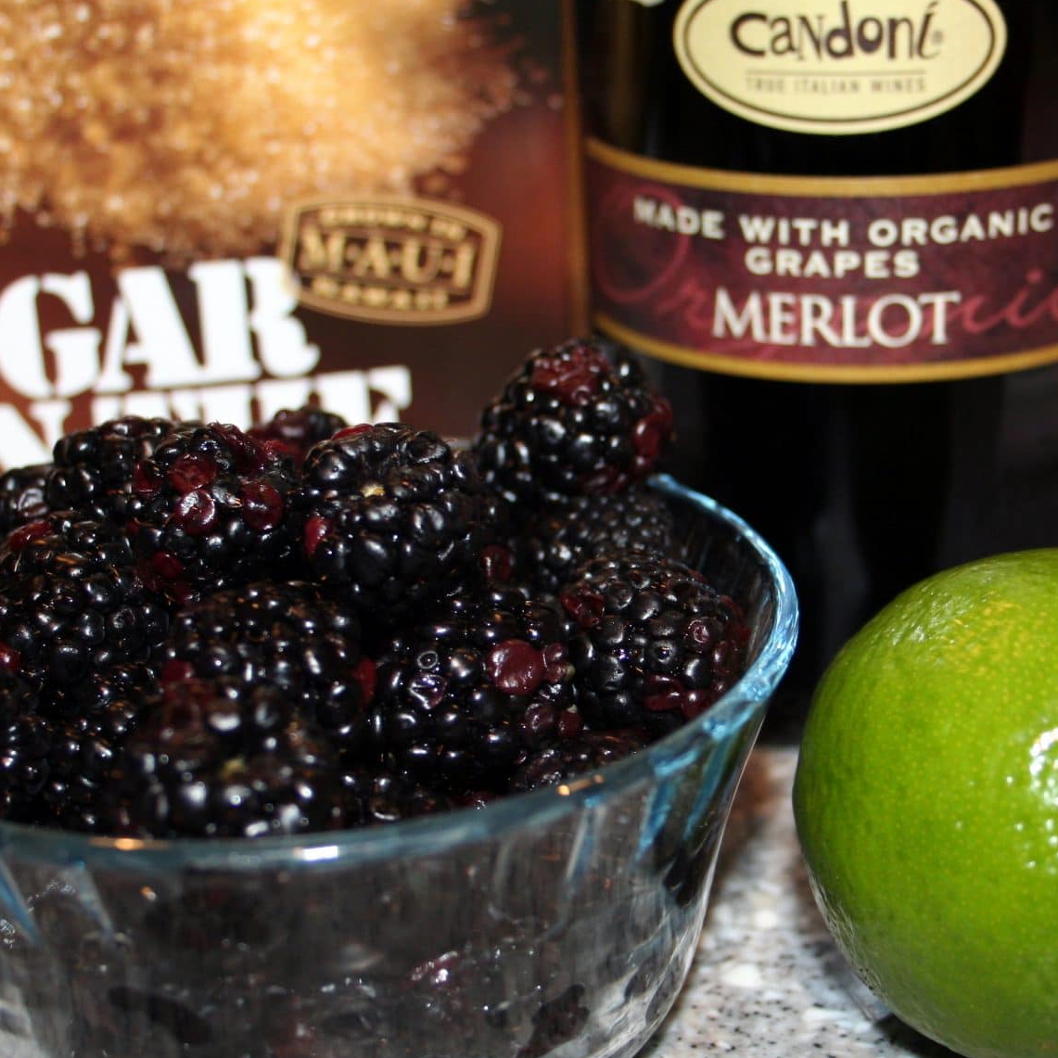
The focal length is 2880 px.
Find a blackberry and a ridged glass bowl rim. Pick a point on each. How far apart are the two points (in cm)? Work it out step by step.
Blackberry: pixel (228, 766), depth ≈ 29.3 cm
Ridged glass bowl rim: pixel (333, 840), depth ≈ 28.6 cm
Offset across the image ≈ 1.3 cm
Depth offset = 29.3 − 28.6 = 0.7 cm
Distance = √(offset across the image² + depth offset²) = √(1.3² + 0.7²) = 1.5 cm
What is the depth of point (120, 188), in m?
0.41
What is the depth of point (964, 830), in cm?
31.0
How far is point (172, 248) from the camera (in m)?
0.42
